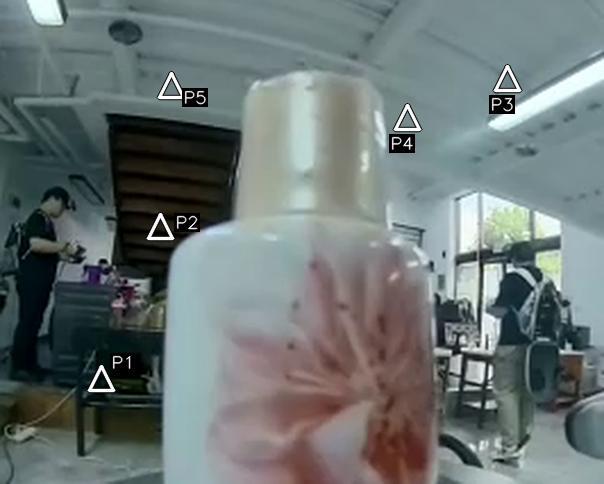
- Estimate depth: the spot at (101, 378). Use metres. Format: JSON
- {"result_m": 2.21}
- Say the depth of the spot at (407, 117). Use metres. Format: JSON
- {"result_m": 3.15}
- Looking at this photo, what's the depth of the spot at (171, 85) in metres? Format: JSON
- {"result_m": 2.82}
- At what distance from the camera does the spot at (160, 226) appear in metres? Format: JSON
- {"result_m": 4.06}
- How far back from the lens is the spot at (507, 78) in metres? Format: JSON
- {"result_m": 2.37}
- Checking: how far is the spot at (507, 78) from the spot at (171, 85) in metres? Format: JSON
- {"result_m": 2.71}
